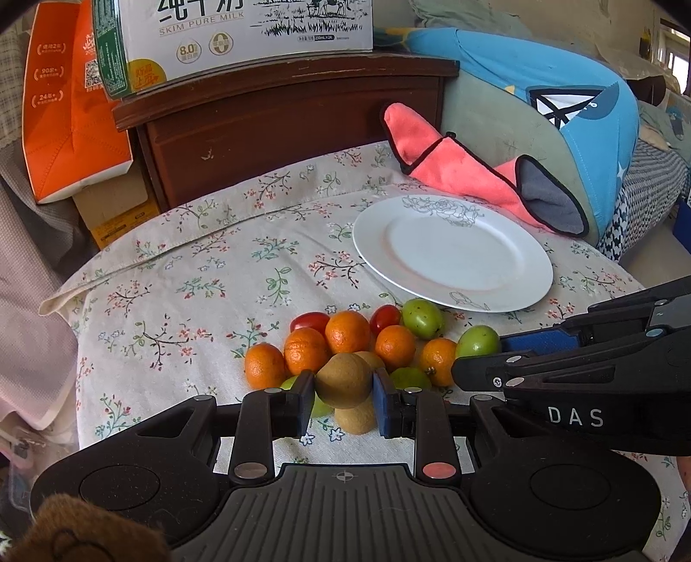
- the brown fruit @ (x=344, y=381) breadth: 27 mm.
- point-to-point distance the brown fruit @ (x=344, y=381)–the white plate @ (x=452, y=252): 212 mm.
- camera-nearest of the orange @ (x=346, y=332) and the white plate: The orange.
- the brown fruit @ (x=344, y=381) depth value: 142 mm.
